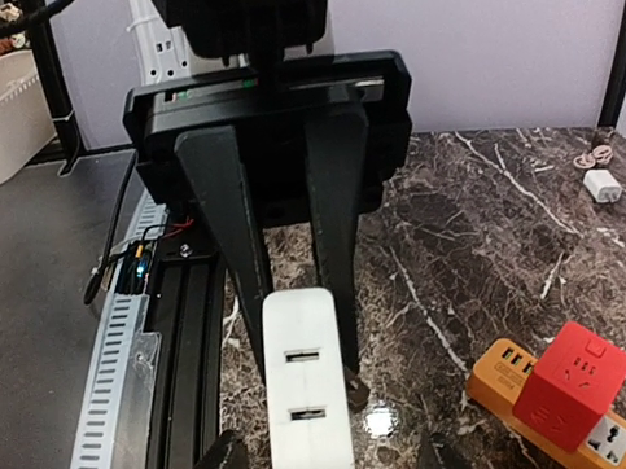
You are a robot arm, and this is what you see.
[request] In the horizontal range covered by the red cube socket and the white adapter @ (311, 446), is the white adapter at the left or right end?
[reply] left
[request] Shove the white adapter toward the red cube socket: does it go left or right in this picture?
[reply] right
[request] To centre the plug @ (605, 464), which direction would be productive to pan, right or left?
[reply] right
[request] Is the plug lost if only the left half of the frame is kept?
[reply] yes
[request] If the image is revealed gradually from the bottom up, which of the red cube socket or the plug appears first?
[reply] the plug
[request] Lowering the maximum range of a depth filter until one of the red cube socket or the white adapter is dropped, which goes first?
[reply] the red cube socket
